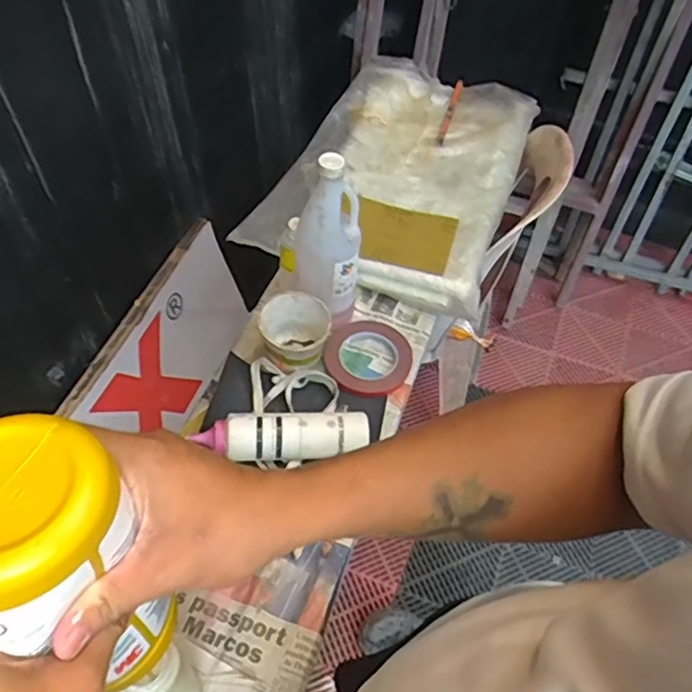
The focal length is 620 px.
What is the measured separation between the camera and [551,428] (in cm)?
36.7

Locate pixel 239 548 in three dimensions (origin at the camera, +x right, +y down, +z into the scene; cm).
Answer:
(-5.7, 10.9, 33.4)

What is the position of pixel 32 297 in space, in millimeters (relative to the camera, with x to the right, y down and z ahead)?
(-475, -73, 961)

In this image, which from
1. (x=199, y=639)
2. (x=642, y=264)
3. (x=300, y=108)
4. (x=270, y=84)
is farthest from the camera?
(x=642, y=264)

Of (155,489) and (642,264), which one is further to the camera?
(642,264)

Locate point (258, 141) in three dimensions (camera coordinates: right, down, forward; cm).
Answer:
(-21.0, -49.4, 151.9)

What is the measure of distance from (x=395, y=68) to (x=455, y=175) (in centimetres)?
31.9

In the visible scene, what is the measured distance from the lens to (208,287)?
1.376 m

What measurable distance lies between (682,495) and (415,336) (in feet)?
1.952

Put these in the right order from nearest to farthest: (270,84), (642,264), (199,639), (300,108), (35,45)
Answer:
1. (199,639)
2. (35,45)
3. (270,84)
4. (300,108)
5. (642,264)

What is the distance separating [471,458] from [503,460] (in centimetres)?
1.9

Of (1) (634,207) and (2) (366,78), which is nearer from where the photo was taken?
(2) (366,78)

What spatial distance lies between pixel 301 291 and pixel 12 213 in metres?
0.417

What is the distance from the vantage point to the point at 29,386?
1024mm

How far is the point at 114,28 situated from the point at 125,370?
56.1cm

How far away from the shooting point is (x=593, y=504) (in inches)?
14.54

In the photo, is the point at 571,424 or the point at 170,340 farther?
the point at 170,340

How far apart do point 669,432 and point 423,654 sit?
0.637 ft

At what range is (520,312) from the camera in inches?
74.00

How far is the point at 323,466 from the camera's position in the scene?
363 millimetres

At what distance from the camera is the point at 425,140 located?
3.736 ft

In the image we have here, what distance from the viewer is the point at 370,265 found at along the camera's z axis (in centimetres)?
92.3

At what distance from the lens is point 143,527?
1.086ft
